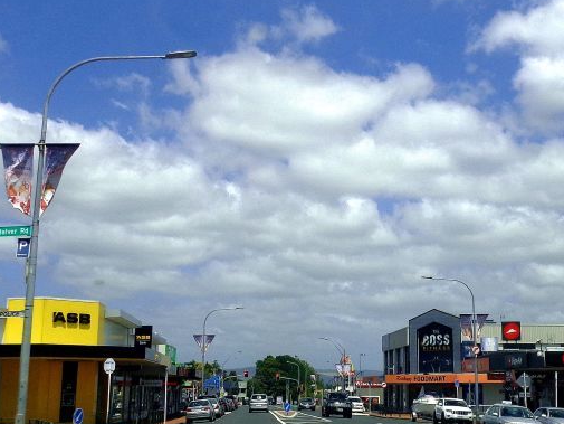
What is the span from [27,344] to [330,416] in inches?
1964

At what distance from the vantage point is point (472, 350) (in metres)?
57.6

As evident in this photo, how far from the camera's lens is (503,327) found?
7739 cm

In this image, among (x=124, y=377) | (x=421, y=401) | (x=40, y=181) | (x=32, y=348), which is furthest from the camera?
(x=421, y=401)

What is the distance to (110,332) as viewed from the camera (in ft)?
169

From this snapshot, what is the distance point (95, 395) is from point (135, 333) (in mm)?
5856

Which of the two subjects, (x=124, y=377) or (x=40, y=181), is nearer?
(x=40, y=181)

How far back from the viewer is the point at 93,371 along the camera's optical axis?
4664 centimetres

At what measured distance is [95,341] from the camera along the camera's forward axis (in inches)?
1890

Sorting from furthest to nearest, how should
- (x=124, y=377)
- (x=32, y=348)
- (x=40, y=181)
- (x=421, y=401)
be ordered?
1. (x=421, y=401)
2. (x=124, y=377)
3. (x=32, y=348)
4. (x=40, y=181)

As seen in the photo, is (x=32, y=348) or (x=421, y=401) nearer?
(x=32, y=348)

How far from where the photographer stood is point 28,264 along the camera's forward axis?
942 inches

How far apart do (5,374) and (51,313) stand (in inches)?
153

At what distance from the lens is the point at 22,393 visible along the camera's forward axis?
23.7 meters

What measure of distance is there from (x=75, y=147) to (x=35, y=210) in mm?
2057

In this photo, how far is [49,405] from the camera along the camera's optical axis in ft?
151

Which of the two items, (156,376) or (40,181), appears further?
(156,376)

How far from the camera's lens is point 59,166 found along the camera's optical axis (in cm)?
2346

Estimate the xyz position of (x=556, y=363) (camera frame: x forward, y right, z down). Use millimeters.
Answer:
(53687, 17033, 9374)

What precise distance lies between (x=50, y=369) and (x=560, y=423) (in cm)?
2525

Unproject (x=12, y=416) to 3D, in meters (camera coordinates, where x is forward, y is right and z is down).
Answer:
(46.33, -13.48, 10.33)

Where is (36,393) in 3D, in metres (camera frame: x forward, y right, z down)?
(46.05, -12.26, 9.11)

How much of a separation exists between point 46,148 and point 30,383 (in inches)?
973
